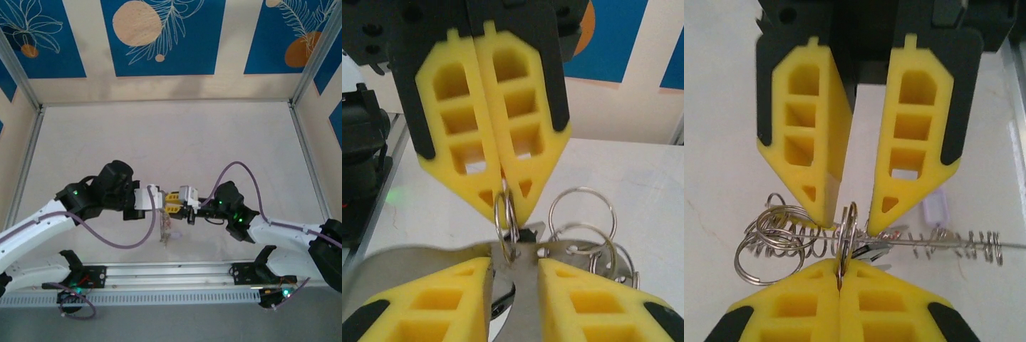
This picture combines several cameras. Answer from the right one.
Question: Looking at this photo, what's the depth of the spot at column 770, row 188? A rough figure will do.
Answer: about 13 inches

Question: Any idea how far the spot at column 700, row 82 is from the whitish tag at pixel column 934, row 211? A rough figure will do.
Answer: about 16 inches

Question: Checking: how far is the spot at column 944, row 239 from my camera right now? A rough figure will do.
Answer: about 11 inches

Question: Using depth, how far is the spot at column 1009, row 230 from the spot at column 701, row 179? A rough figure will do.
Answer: about 14 inches

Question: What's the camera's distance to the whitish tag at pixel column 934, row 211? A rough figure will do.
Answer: about 11 inches

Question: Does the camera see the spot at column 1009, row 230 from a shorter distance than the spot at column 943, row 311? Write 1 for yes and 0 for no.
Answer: 0

